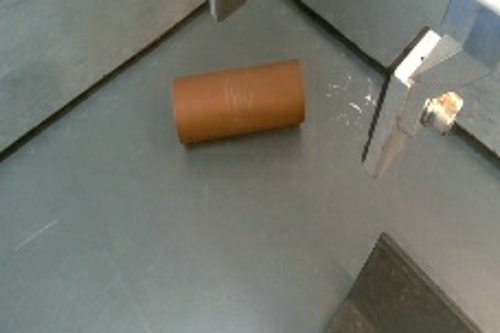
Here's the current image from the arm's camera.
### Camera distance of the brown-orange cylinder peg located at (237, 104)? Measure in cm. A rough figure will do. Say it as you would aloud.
twenty-six centimetres

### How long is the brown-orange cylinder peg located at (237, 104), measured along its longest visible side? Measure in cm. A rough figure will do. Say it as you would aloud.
ten centimetres

